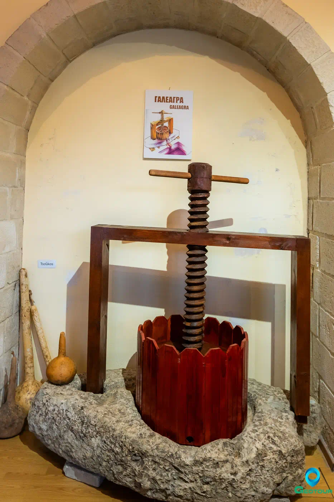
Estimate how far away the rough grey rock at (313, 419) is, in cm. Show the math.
Edges: (316, 401), (305, 446)
Physical span ≈ 20.3 cm
Apparent span = √((316 - 305)² + (446 - 401)²) = 46 px
Focal length ≈ 350 px
Depth = focal length · physical span / apparent span = 350 · 20.3 / 46 = 154.5 cm
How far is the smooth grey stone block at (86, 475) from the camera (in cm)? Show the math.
Edges: (63, 467), (101, 484)
Physical span ≈ 16.7 cm
Apparent span = √((101 - 63)² + (484 - 467)²) = 42 px
Depth = focal length · physical span / apparent span = 350 · 16.7 / 42 = 139.2 cm
